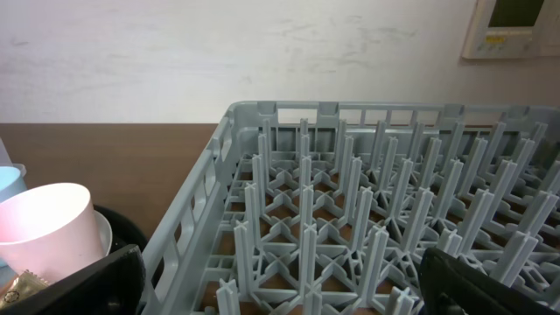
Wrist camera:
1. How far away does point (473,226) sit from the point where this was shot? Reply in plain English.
In this image, the depth of point (473,226) is roughly 27 centimeters.
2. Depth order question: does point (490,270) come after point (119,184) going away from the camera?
no
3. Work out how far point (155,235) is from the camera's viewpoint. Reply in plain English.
The depth at point (155,235) is 20 centimeters.
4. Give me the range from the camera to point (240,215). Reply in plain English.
Seen from the camera, point (240,215) lies at a depth of 34 centimeters.
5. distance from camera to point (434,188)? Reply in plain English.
The camera sees point (434,188) at a depth of 40 centimeters.
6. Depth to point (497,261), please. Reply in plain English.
Point (497,261) lies at roughly 29 centimeters from the camera.
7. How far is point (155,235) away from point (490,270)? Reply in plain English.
Between point (155,235) and point (490,270), the distance is 31 centimeters.
